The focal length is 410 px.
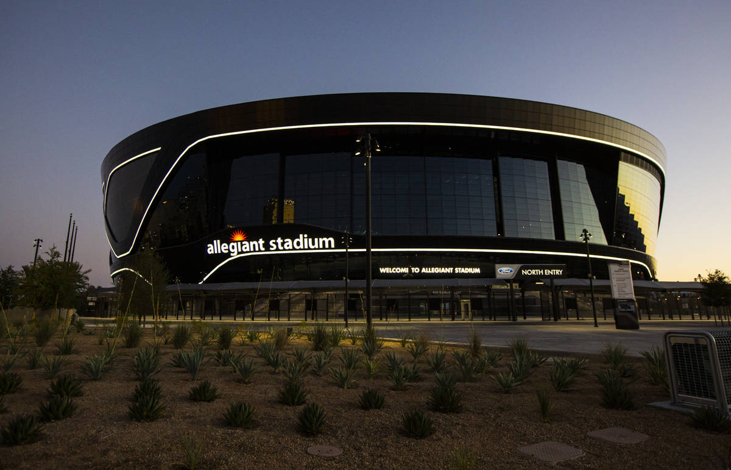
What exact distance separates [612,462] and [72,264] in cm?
3368

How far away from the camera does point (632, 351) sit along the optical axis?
1327 cm

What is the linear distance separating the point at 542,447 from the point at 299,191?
5464 cm

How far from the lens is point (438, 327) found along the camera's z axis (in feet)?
99.1

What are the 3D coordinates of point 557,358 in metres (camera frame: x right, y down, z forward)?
(4.26, 2.75, 9.10)

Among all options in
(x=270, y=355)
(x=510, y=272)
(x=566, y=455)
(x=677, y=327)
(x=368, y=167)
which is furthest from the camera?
(x=510, y=272)

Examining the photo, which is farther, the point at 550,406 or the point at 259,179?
the point at 259,179

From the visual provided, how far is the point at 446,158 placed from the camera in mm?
58438

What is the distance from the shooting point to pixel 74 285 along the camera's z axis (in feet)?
94.7

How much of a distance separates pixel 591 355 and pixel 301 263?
152ft

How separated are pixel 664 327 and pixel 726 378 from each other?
28.8 metres

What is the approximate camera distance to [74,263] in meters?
29.1

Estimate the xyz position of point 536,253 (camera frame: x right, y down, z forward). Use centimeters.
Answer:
(2353, 260, 5641)

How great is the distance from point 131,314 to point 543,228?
51.7 meters

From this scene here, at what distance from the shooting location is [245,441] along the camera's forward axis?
15.6 ft

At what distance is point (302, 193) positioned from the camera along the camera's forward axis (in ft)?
188

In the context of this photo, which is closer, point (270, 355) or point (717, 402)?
point (717, 402)

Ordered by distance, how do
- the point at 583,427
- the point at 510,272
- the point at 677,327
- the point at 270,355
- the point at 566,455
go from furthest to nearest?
the point at 510,272 > the point at 677,327 > the point at 270,355 > the point at 583,427 > the point at 566,455

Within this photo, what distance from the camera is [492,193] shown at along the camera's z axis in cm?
5828

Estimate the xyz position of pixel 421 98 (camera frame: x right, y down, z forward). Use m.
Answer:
(7.46, -18.06, 54.22)

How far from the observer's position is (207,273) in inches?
2269

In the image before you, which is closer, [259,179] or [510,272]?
[510,272]

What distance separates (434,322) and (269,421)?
35998mm
